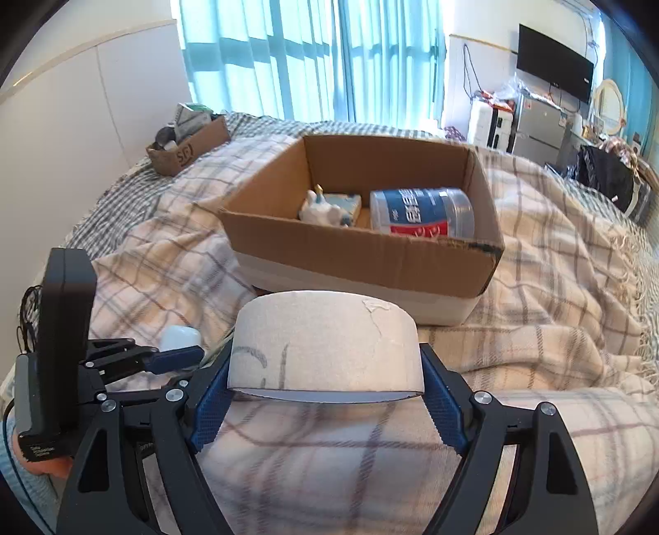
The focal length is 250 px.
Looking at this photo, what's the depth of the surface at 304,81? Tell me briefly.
The surface at 304,81 sits 52.5 inches from the camera.
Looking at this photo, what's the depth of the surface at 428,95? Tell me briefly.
The surface at 428,95 sits 64.8 inches from the camera.
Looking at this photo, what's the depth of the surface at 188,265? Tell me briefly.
The surface at 188,265 sits 11.8 inches from the camera.
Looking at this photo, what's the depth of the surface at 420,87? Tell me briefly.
The surface at 420,87 sits 63.9 inches from the camera.
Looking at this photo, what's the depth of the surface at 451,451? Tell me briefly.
The surface at 451,451 sits 3.5 inches from the camera.
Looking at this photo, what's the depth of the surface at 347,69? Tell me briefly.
The surface at 347,69 sits 65.2 inches from the camera.
